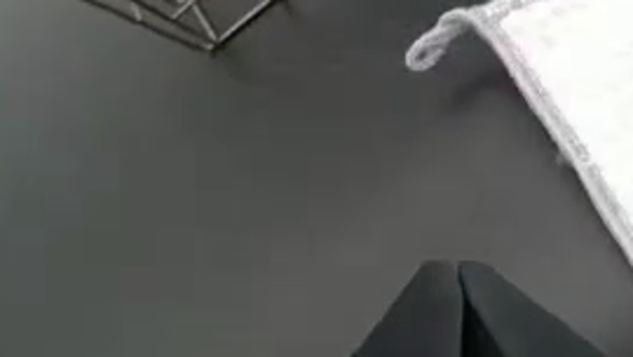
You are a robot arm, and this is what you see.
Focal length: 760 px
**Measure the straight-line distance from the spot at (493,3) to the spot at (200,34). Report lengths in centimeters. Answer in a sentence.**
My estimate is 10.9 centimetres.

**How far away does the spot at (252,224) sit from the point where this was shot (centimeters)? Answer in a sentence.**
It's about 26.2 centimetres away.

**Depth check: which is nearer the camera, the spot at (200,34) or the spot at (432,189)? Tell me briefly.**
Going with the spot at (432,189).

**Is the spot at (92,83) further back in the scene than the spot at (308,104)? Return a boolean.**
True

